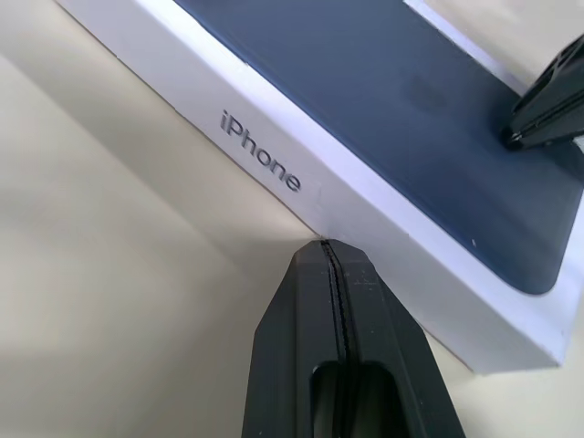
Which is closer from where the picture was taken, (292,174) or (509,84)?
(292,174)

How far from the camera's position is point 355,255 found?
86 millimetres

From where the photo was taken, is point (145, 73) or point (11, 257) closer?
point (11, 257)

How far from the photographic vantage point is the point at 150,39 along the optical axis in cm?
9.3

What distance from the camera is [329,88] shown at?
0.299 ft

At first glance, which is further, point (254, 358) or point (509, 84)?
point (509, 84)

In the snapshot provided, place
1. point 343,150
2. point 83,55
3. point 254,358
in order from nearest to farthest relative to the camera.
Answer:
point 254,358, point 343,150, point 83,55

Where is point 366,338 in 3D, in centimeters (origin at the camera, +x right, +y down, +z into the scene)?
(1.2, 2.0, 6.0)

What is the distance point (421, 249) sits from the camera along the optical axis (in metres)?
0.080

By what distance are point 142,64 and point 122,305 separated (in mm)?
68

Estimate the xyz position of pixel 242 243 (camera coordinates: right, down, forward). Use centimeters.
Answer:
(-1.4, 0.6, 9.9)

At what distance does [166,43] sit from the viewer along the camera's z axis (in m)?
0.090

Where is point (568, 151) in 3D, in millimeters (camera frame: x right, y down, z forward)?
(91, -23, 117)

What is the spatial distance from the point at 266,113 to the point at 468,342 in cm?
7.6

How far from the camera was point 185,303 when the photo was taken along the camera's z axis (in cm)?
8.7

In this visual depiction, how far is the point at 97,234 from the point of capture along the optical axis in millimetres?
88

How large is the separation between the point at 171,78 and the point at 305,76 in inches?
1.47

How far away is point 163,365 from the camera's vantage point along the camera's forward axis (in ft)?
0.259

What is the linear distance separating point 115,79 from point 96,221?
0.156 ft

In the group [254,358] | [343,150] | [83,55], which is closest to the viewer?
[254,358]

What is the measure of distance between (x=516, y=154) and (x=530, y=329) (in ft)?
0.177

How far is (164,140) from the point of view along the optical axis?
105 mm

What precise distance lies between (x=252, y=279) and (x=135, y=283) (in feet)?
0.094
